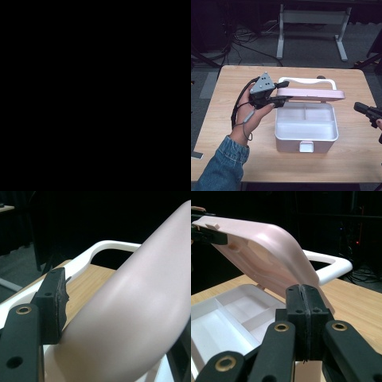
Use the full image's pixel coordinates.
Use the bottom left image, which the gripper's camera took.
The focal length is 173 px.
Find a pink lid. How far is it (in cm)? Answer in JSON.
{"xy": [147, 302], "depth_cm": 6.6}
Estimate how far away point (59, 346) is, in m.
0.079
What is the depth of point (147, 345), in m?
0.061
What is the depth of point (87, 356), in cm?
6.9
